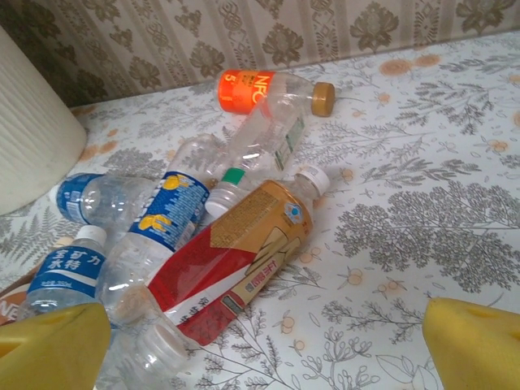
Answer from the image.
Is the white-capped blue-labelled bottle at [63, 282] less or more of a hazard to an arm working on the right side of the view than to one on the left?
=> less
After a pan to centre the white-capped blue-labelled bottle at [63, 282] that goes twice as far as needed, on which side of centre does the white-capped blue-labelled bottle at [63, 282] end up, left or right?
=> right
